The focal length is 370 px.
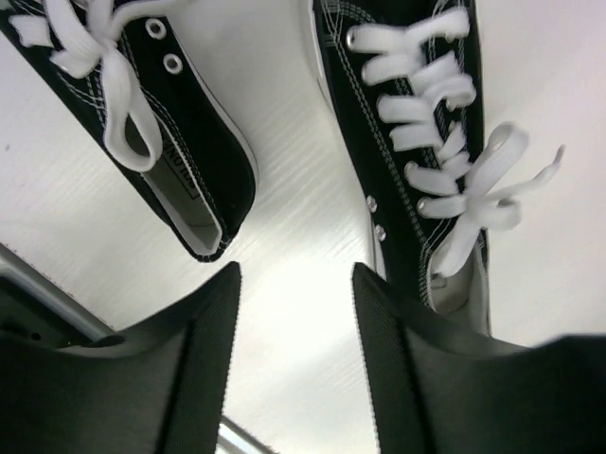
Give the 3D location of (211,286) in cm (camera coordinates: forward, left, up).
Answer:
(11.8, 2.9, -1.8)

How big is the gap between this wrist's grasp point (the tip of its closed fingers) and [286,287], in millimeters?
111

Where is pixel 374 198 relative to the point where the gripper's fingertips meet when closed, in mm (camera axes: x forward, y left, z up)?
(49, -41, 35)

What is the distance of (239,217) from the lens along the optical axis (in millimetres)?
186

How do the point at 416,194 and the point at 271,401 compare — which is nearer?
the point at 416,194

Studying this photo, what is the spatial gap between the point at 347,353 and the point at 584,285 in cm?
18.4

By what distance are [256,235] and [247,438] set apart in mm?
175

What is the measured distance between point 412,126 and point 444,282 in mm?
84

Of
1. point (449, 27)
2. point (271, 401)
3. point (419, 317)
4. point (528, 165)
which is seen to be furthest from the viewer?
point (271, 401)

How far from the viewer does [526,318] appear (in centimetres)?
27.9

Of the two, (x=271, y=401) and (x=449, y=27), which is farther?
(x=271, y=401)

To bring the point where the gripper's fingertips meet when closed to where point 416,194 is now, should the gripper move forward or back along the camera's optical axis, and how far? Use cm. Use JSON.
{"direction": "forward", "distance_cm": 2.2}

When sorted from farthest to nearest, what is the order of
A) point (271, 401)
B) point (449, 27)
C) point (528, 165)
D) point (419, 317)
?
1. point (271, 401)
2. point (528, 165)
3. point (449, 27)
4. point (419, 317)

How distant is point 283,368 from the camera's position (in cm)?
27.9

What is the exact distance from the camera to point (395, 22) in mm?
168

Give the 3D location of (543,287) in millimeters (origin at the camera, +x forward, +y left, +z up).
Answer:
(271, -176, -43)

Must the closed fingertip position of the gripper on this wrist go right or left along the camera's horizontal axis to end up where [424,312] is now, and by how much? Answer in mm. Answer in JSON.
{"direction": "right", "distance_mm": 35}

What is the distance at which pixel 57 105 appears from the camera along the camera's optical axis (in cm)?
21.2

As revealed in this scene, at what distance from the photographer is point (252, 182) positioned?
0.211m

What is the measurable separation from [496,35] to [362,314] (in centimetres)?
18.8

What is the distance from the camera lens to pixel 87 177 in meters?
0.226

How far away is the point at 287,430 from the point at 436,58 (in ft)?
0.934

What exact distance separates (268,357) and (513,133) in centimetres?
21.5

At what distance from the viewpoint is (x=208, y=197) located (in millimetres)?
167

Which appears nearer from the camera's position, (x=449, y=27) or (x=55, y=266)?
(x=449, y=27)

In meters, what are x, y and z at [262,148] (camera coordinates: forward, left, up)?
(0.227, 0.025, 0.049)

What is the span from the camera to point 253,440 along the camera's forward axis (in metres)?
0.302
